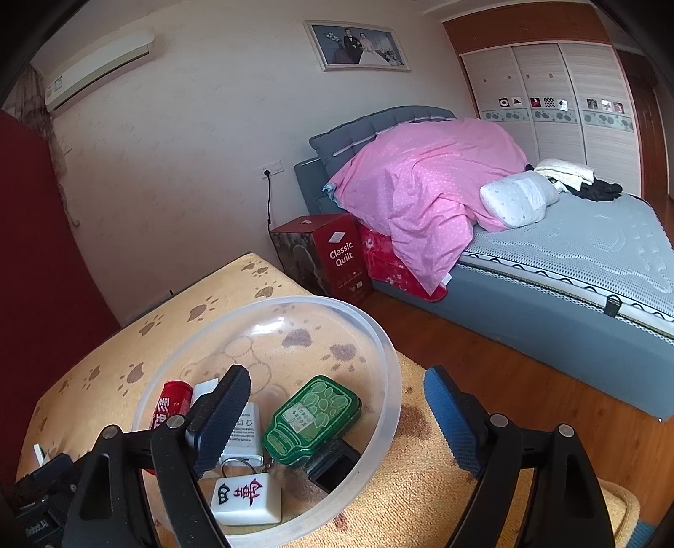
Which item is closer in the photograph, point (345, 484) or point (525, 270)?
point (345, 484)

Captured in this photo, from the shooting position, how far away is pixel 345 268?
1.417 meters

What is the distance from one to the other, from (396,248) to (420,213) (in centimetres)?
23.1

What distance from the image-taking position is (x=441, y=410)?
8.9 cm

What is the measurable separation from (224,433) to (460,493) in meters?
0.120

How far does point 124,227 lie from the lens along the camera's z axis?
1.131m

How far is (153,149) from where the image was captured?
1.086 meters

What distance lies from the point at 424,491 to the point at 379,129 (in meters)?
2.046

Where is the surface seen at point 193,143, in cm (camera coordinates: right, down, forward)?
(-90.1, -95.4, 121.8)

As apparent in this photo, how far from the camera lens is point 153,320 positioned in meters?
0.396

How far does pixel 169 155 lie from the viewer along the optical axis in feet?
3.804

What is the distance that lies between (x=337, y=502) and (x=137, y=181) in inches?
69.44

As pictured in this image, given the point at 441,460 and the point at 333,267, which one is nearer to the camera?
the point at 441,460

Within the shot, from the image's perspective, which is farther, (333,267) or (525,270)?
(333,267)

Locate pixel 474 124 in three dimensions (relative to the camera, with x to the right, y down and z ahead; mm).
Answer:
(1008, -1286, 1416)

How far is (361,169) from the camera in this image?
54.38 inches

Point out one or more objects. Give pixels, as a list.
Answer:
- clear bowl (381, 337)

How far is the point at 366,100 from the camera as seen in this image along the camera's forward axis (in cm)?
172.7
